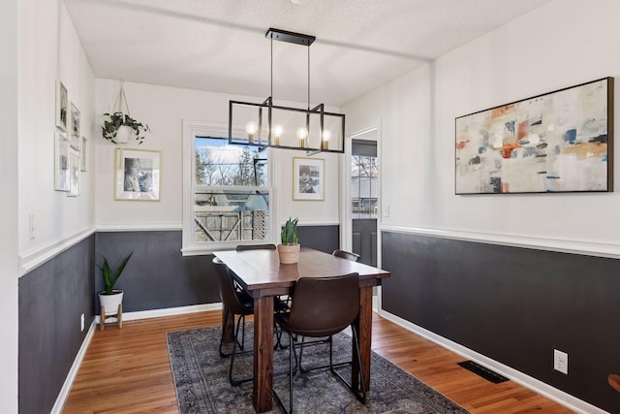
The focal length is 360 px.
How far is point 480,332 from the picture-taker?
2781mm

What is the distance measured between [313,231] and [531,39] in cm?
307

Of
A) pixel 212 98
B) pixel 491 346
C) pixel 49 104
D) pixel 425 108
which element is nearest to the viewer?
pixel 49 104

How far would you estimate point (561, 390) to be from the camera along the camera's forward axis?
224 centimetres

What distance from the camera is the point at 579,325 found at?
216 centimetres

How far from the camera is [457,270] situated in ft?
9.84

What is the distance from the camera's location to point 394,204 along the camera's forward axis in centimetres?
380

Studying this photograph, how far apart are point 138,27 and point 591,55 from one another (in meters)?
3.01

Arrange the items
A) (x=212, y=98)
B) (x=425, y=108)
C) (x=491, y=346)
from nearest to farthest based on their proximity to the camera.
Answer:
(x=491, y=346) < (x=425, y=108) < (x=212, y=98)

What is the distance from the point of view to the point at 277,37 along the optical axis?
111 inches

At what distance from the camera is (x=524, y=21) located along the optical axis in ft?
8.19

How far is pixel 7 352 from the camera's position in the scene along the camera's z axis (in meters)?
1.41

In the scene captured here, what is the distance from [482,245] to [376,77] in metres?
2.01

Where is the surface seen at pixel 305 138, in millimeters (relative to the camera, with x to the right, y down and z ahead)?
(-34, -537, 2838)

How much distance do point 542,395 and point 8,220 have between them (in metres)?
3.05

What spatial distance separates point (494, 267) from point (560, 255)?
1.58 feet

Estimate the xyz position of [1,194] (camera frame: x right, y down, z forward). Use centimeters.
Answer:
(-122, -5, 144)

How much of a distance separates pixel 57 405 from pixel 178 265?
80.1 inches

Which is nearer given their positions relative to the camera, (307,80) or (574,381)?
(574,381)

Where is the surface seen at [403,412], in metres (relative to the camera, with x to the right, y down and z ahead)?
(0.55, 1.20, 2.12)

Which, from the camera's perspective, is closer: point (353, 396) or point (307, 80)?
point (353, 396)

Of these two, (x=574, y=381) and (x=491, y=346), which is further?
(x=491, y=346)

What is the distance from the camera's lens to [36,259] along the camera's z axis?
1.68m
